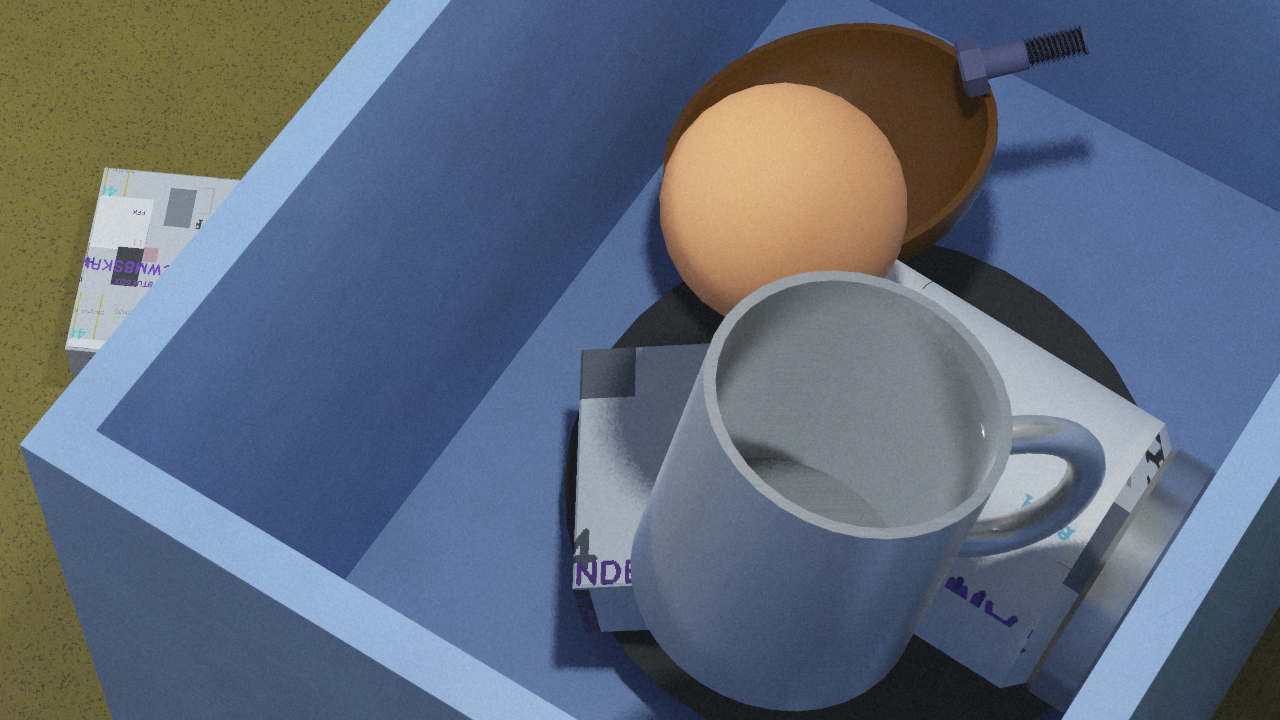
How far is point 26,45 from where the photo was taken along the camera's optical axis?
3.682 feet

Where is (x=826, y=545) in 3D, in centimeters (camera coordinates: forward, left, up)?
(78.9, -4.5, -4.4)

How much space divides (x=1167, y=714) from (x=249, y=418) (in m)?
0.255

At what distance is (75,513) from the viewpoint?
0.814 meters

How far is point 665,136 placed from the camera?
3.557 ft

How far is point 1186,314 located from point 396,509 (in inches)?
10.37

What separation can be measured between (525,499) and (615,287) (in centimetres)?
8.2

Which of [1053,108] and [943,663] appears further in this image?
[1053,108]

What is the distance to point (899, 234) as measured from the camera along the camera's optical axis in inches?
34.51

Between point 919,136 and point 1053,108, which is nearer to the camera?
point 919,136

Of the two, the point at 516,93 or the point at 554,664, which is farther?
the point at 554,664

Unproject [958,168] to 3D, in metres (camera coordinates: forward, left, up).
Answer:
(1.023, -0.099, 0.059)

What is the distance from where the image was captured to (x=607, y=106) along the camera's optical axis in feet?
3.337

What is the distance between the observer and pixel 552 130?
0.983 meters

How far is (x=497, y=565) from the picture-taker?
1023mm

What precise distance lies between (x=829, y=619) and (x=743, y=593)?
0.073 feet

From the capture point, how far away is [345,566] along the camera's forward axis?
1.014 m

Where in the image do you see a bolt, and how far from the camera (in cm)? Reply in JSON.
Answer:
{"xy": [1012, 57], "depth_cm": 100.3}

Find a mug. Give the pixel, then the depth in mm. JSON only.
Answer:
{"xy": [843, 446], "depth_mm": 883}
